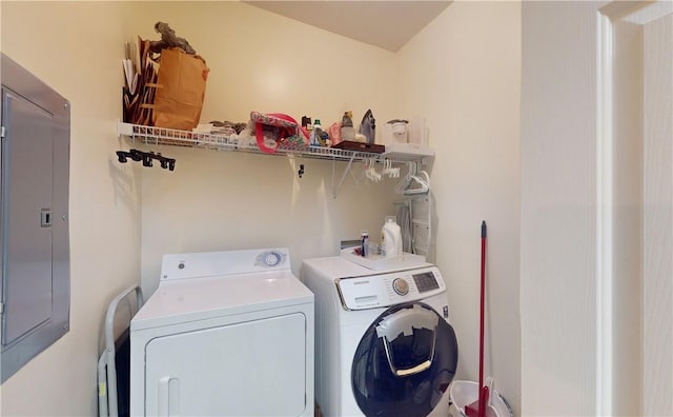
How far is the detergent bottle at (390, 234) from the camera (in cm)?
167.8
